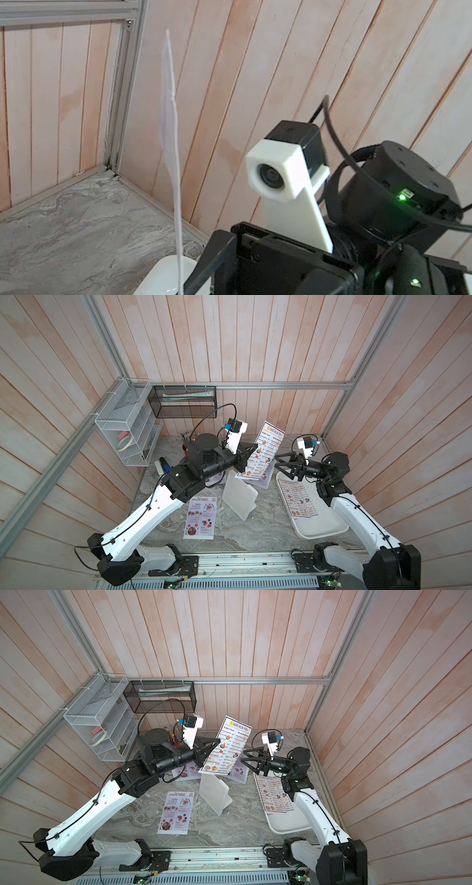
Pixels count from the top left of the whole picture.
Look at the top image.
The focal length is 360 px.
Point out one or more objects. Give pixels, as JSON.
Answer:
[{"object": "sheet", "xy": [176, 164]}]

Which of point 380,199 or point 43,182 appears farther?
point 43,182

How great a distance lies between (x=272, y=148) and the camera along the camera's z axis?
0.750ft

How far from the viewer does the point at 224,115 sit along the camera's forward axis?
74.5cm

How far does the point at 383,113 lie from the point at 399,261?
38.6cm

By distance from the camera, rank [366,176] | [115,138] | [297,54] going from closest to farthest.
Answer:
[366,176] < [297,54] < [115,138]

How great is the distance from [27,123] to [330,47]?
1.847ft

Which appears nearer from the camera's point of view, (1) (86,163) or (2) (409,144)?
(2) (409,144)

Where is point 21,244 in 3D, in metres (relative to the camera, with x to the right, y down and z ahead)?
(-0.393, 0.167, 0.603)

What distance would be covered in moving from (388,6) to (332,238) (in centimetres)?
43.1

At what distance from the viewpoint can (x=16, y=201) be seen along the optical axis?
68.3 centimetres

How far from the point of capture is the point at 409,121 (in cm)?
62.7

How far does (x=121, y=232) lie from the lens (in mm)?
714

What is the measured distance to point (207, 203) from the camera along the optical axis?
0.823 metres

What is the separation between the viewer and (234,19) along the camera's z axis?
68.3 cm

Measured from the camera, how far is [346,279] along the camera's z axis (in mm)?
226

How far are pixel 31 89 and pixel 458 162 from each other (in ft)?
2.387

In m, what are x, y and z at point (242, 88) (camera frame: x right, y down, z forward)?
(0.006, -0.106, 0.715)
